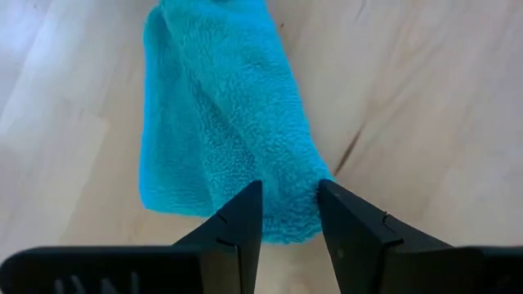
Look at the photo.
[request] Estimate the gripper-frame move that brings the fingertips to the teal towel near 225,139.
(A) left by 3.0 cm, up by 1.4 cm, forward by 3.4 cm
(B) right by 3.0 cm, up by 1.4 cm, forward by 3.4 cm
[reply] A
